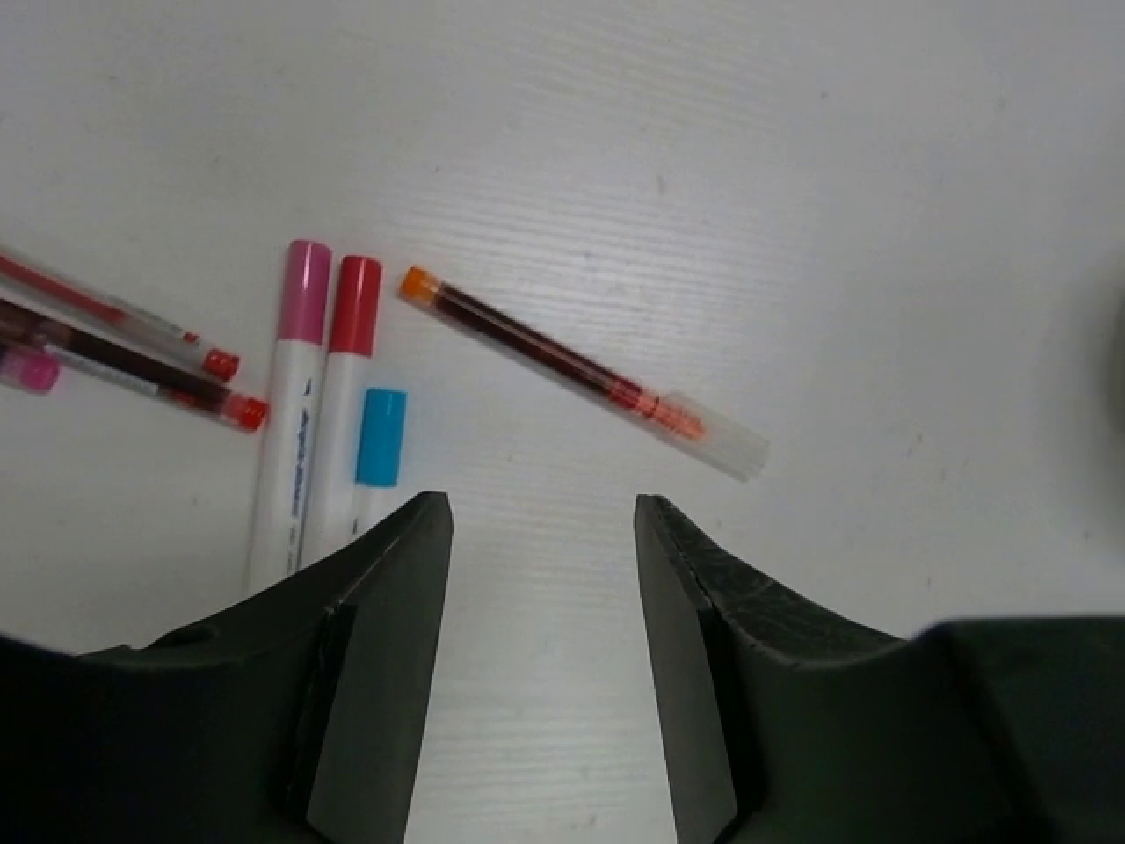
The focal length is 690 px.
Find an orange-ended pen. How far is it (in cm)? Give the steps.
Pixel: (579, 371)
Edges: (399, 282), (763, 463)
Span in pixels = √((763 − 399)² + (463 − 282)²) = 407 px
True span ≈ 14.4 cm
Distance = focal length × true span ÷ span in pixels = 690 × 14.4 ÷ 407 = 24.4 cm
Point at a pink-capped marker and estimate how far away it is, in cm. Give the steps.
Pixel: (290, 422)
Edges: (267, 416), (313, 421)
Span in pixels = √((313 − 267)² + (421 − 416)²) = 46 px
True span ≈ 1.3 cm
Distance = focal length × true span ÷ span in pixels = 690 × 1.3 ÷ 46 = 19.5 cm
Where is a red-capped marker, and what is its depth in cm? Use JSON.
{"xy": [343, 405], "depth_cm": 20.6}
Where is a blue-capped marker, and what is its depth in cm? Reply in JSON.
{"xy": [377, 449], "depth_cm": 21.0}
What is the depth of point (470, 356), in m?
0.226
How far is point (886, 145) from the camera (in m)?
0.267
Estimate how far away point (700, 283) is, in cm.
24.7
